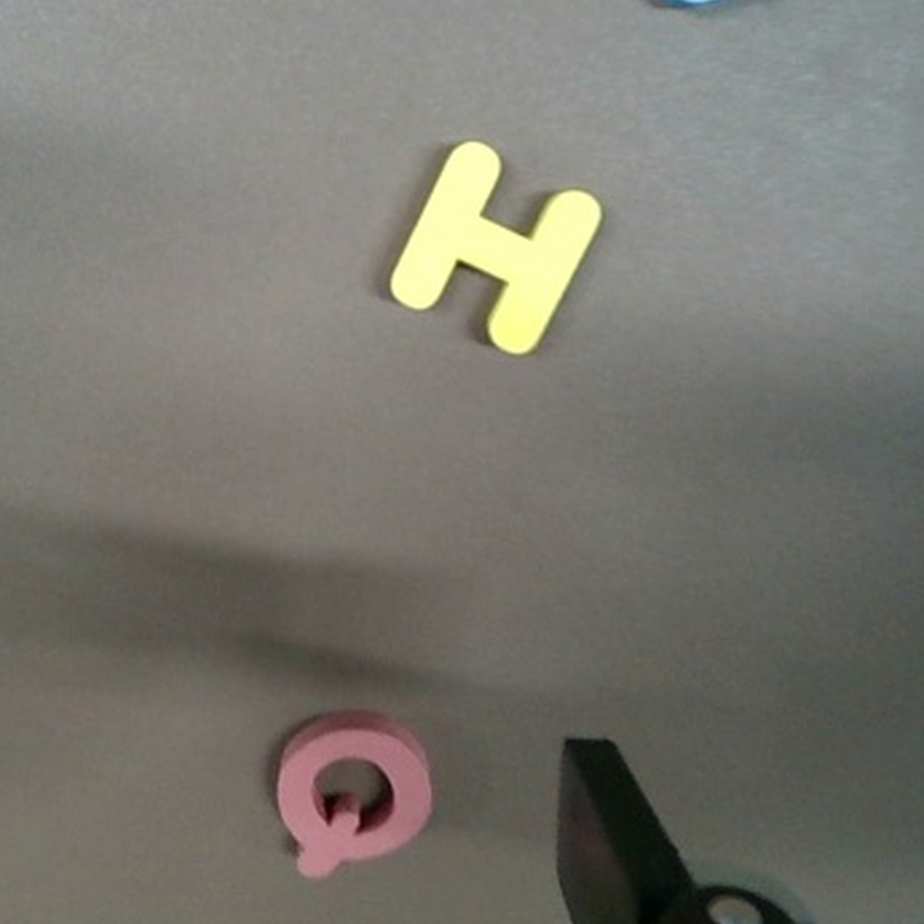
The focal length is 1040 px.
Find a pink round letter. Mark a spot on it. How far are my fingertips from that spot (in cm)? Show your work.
Where the fingertips would meet: at (256, 789), depth ~ 16.4 cm
Pink round letter: at (333, 834), depth ~ 22.2 cm
Forward = object depth - fingertip depth = 22.2 - 16.4 = 5.8 cm
Right of the fingertips ~ 1.3 cm
Down from the fingertips ~ 3.1 cm
Straight-line distance = sqrt(forward**2 + right**2 + down**2) = sqrt(5.8**2 + 1.3**2 + 3.1**2) = 6.7 cm
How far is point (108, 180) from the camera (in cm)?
19.4
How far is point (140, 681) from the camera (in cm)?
22.0
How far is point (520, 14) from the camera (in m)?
0.18
